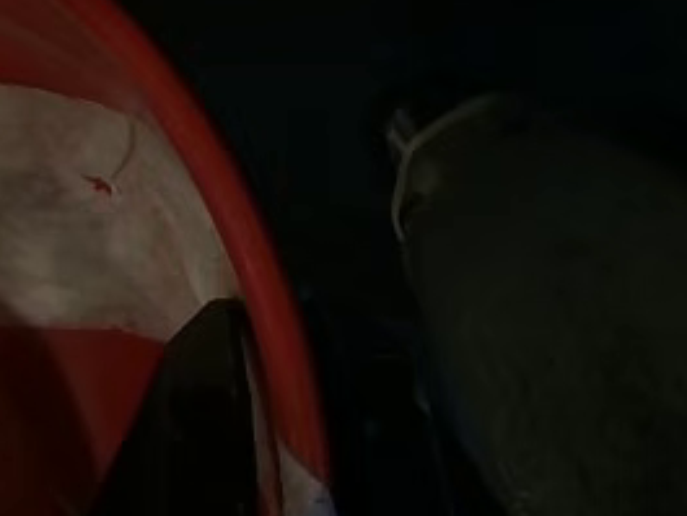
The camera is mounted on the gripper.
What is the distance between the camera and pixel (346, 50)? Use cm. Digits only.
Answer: 60.4
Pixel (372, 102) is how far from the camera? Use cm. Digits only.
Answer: 60.9
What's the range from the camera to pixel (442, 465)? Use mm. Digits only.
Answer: 78
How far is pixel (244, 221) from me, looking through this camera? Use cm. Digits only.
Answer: 8.4
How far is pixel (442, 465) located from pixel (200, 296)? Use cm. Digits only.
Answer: 5.1
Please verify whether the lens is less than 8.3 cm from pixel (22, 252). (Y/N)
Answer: N
